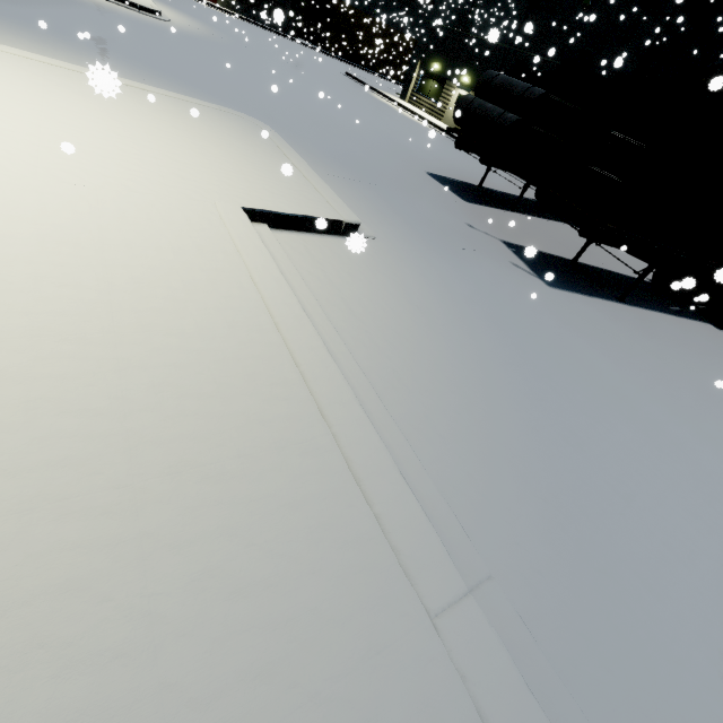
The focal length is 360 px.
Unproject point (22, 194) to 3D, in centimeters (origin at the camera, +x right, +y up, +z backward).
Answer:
(-326, 160, -347)

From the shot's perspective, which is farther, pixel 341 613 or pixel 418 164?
pixel 418 164

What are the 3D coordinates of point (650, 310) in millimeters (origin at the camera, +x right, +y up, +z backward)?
(7417, 1321, -9289)

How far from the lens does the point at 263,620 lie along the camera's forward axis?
1739mm

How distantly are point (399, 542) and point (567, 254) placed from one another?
11.1 m

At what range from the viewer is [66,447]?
2.00 metres

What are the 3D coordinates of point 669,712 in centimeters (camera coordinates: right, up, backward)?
(197, -224, -231)

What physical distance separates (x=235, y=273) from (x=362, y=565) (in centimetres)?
294

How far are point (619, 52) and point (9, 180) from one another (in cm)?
2477

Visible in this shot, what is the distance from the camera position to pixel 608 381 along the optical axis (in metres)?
5.48

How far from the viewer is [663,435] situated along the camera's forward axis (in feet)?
15.9

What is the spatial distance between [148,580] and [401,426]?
7.14 feet

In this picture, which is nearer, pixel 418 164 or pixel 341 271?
pixel 341 271

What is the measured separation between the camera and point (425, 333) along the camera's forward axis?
465cm

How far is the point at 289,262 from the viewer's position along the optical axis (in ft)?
15.3

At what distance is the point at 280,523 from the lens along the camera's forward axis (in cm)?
207

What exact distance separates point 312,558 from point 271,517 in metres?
0.32

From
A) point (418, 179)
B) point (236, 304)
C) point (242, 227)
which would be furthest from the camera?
point (418, 179)

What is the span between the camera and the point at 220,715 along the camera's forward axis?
1.46m

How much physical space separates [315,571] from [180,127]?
24.9 ft

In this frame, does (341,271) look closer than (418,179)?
Yes

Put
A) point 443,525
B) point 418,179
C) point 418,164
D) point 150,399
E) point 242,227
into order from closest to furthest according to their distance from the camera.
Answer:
1. point 150,399
2. point 443,525
3. point 242,227
4. point 418,179
5. point 418,164

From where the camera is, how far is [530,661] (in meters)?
2.19
